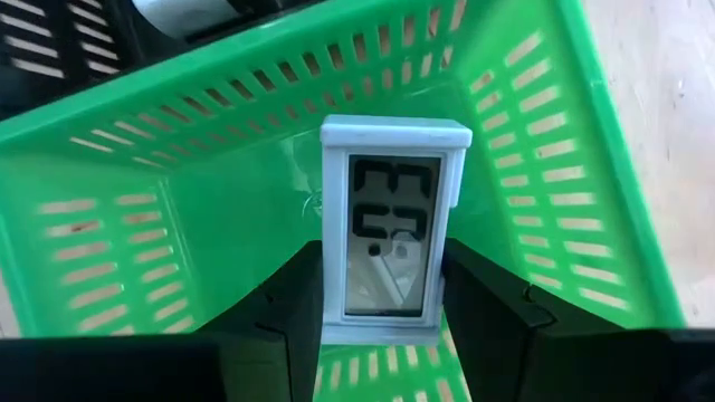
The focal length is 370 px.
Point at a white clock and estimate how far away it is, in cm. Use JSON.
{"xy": [393, 156], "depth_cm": 8.5}
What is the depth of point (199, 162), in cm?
13.9
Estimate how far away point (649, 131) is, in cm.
13.2
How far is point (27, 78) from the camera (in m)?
0.10
